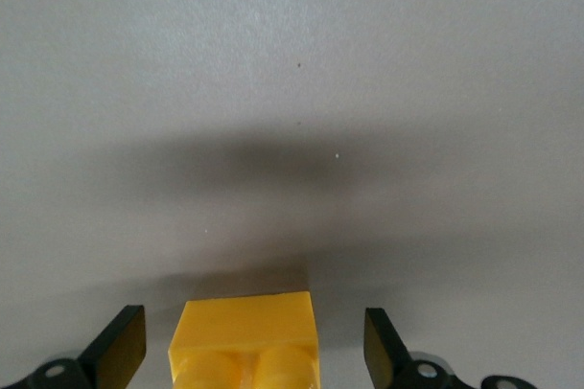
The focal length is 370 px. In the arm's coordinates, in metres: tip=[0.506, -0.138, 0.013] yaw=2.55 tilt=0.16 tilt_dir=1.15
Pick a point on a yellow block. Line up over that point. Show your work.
Yellow block: at (244, 348)
Where the gripper would land: (256, 315)
Offset right in the picture ≈ -0.004 m
Offset up in the picture ≈ -0.004 m
Picture right, in the arm's axes = (cos(yaw), sin(yaw)) = (cos(2.55), sin(2.55)) = (-0.830, 0.558)
Picture up, in the arm's axes = (-sin(yaw), cos(yaw)) = (-0.558, -0.830)
Move = offset right × picture right + offset up × picture up = -0.004 × (-0.830, 0.558) + (-0.004) × (-0.558, -0.830) = (0.006, 0.001) m
Goal = tip + move = (0.506, -0.138) + (0.006, 0.001) = (0.512, -0.137) m
Distance to move = √(0.006² + 0.001²) = 0.006 m
Lined up to begin with (within 0.02 m)? 0.006 < 0.02, so yes
